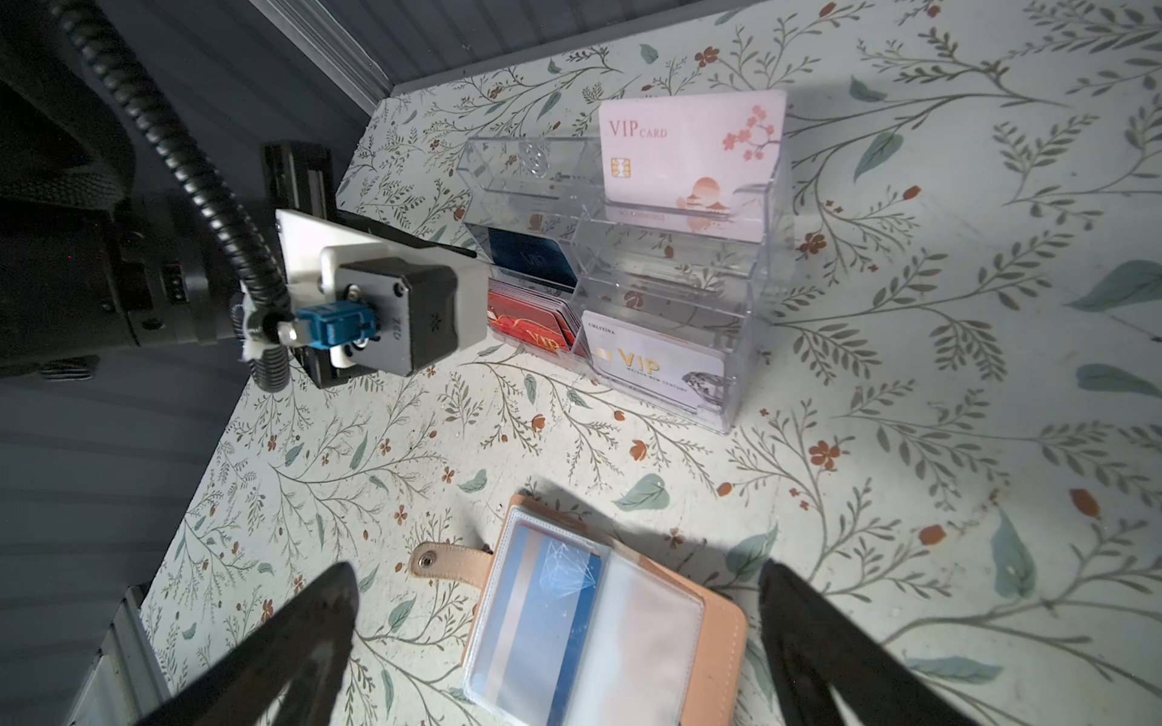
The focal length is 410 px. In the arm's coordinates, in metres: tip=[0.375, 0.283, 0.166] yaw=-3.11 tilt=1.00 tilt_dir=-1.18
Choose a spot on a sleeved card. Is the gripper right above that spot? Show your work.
Sleeved card: at (546, 622)
Where the gripper would land: (696, 569)
Gap right in the image ~ -0.080 m
Gap up in the image ~ -0.023 m
Image right, in the arm's axes = (cos(yaw), sin(yaw)) = (cos(-3.11), sin(-3.11)) = (-1.000, -0.032)
Image up, in the arm's axes = (-sin(yaw), cos(yaw)) = (0.032, -1.000)
Move = gap right * image right + gap up * image up = -0.080 * (-1.000, -0.032) + (-0.023) * (0.032, -1.000) = (0.079, 0.026) m
Goal = tip + move = (0.375, 0.283) + (0.079, 0.026) = (0.454, 0.309) m
Length of the move = sqrt(0.079**2 + 0.026**2) = 0.083 m
Lined up (within 0.02 m)? 0.083 >= 0.02, so no
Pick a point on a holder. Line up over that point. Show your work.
Holder: at (710, 628)
Where the gripper would land: (696, 569)
Gap right in the image ~ 0.009 m
Gap up in the image ~ -0.021 m
Image right, in the arm's axes = (cos(yaw), sin(yaw)) = (cos(-3.11), sin(-3.11)) = (-1.000, -0.032)
Image up, in the arm's axes = (-sin(yaw), cos(yaw)) = (0.032, -1.000)
Move = gap right * image right + gap up * image up = 0.009 * (-1.000, -0.032) + (-0.021) * (0.032, -1.000) = (-0.010, 0.021) m
Goal = tip + move = (0.375, 0.283) + (-0.010, 0.021) = (0.365, 0.304) m
Length of the move = sqrt((-0.010)**2 + 0.021**2) = 0.023 m
Already lined up (within 0.02 m)? 0.023 >= 0.02, so no
